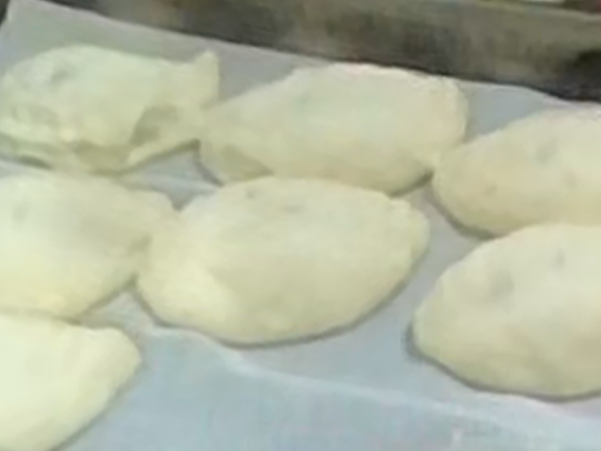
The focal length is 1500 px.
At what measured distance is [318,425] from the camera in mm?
613

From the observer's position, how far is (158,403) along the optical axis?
2.102 ft

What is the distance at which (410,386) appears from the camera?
0.631 metres

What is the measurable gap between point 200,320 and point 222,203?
0.193 feet

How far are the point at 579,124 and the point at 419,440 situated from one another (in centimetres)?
22.7

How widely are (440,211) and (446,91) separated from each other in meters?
0.071

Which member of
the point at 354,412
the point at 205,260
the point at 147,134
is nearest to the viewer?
the point at 354,412

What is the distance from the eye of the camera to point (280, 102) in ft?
2.450

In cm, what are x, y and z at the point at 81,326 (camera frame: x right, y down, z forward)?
(-9.6, 4.4, 66.7)

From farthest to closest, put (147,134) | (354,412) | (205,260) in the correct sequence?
(147,134)
(205,260)
(354,412)

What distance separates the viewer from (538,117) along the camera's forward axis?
0.751 m

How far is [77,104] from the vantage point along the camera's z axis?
749 mm

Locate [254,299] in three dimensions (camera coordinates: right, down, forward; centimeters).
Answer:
(-2.0, 3.3, 67.9)

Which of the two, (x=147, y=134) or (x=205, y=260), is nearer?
(x=205, y=260)

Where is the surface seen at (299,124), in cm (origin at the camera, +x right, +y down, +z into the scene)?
(0.0, -5.0, 74.2)

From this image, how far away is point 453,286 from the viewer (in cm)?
66.6

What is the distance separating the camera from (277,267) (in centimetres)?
68.4

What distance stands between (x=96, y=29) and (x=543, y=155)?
27.1 centimetres

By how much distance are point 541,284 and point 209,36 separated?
0.267 metres

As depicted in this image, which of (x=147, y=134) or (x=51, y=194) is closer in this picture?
(x=51, y=194)

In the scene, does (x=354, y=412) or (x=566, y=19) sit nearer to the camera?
(x=354, y=412)

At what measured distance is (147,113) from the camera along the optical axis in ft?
2.496

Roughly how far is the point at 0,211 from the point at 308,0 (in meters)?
0.229
